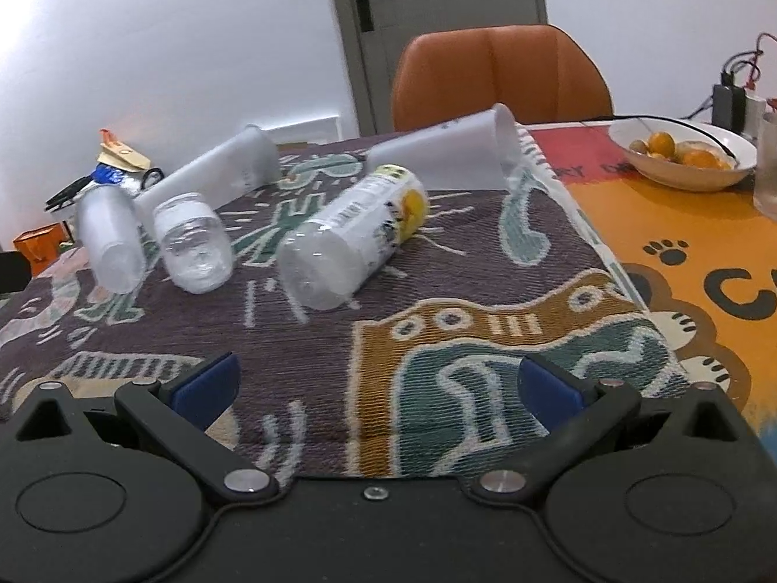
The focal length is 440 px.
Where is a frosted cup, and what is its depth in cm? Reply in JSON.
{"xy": [475, 151], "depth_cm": 38.8}
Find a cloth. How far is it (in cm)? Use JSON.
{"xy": [400, 380], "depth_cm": 23.3}
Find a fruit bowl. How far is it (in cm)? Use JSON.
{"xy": [673, 175], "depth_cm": 37.2}
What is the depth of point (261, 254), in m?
0.40
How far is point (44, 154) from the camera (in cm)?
188.5
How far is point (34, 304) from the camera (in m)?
0.40
